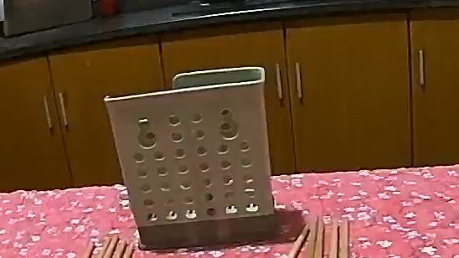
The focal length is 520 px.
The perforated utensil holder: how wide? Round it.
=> 13 cm
